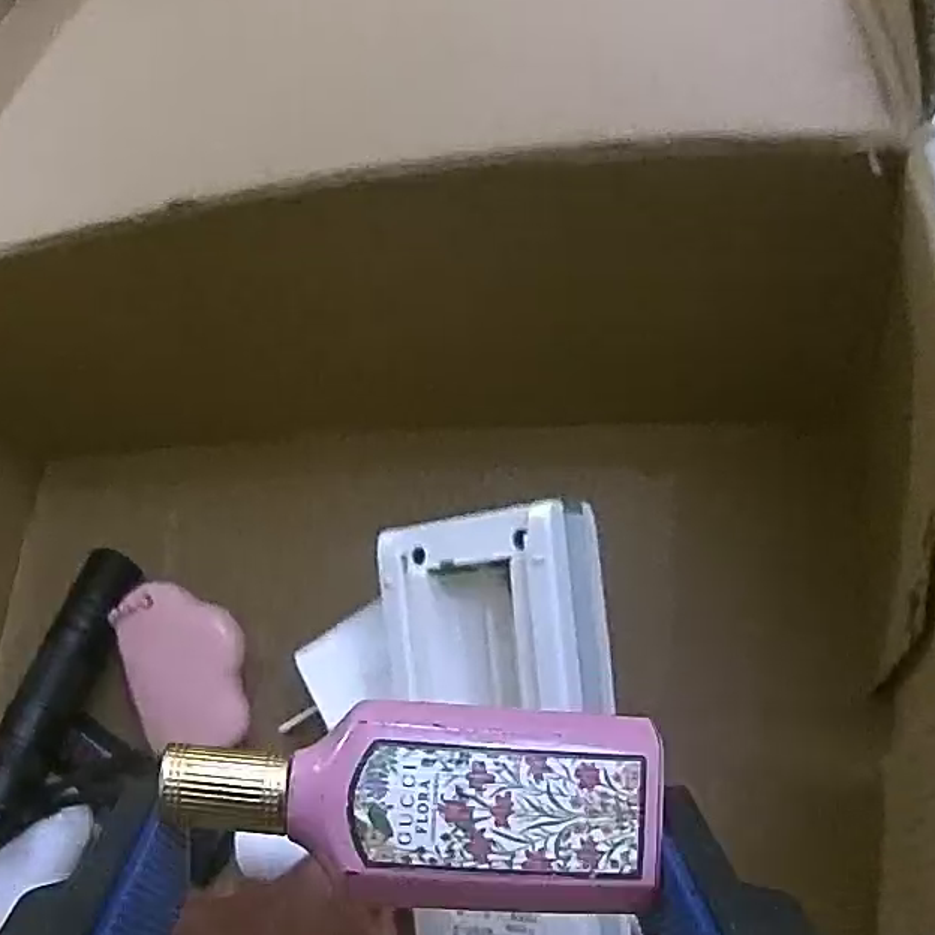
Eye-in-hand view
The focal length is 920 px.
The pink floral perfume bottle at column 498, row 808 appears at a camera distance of 11 centimeters.
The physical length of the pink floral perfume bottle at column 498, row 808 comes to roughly 6 centimeters.
